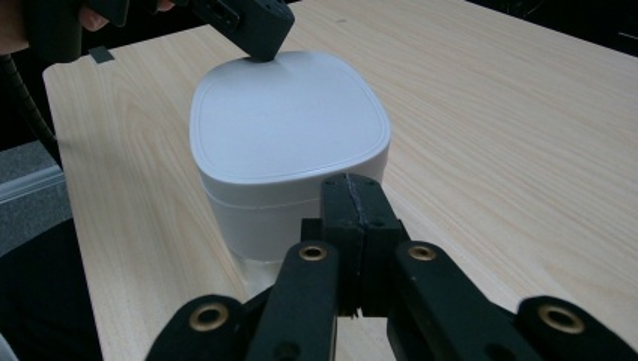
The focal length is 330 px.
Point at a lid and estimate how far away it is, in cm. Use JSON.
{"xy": [289, 118], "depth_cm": 11.2}
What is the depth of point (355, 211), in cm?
8.3
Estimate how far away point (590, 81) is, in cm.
35.6
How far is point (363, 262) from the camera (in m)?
0.077
